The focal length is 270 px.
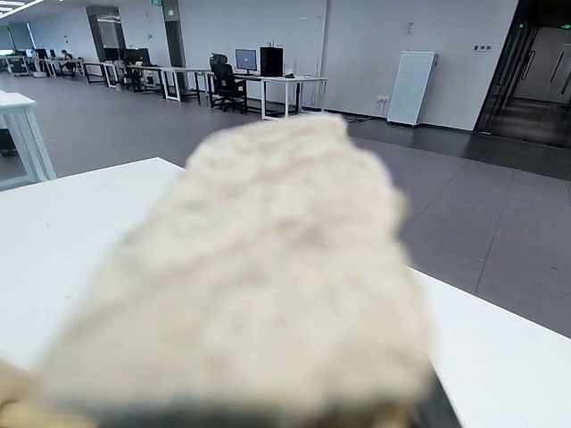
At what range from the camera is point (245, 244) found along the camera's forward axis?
49 mm

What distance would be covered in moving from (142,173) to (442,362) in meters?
0.72

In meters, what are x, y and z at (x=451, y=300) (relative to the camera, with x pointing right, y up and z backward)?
(0.219, -0.094, -0.357)

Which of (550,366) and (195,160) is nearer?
(195,160)

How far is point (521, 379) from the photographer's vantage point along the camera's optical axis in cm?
27.0

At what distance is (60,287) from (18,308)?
45mm

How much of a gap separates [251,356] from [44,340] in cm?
36.0

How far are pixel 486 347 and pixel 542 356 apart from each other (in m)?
0.06

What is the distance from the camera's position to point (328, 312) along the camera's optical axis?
0.04m

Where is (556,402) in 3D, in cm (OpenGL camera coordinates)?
(25.9, -16.5, -24.9)

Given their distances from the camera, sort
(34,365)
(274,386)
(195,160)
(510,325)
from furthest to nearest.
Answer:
1. (510,325)
2. (34,365)
3. (195,160)
4. (274,386)

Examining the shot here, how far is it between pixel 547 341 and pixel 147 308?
0.43 m

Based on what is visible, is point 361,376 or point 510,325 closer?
point 361,376

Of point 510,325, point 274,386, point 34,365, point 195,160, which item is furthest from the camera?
point 510,325

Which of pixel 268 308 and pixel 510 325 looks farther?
pixel 510 325

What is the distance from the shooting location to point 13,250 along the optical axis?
0.40m

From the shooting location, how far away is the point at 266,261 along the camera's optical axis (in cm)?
4.6

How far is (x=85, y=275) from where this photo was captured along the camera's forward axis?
0.37 metres

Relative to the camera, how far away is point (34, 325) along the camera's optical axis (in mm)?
294

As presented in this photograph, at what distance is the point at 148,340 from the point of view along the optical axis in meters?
0.04

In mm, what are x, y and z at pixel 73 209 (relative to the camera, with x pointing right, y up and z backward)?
(-399, 37, -513)

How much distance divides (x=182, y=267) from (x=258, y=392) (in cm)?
2.3

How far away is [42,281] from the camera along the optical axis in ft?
1.16
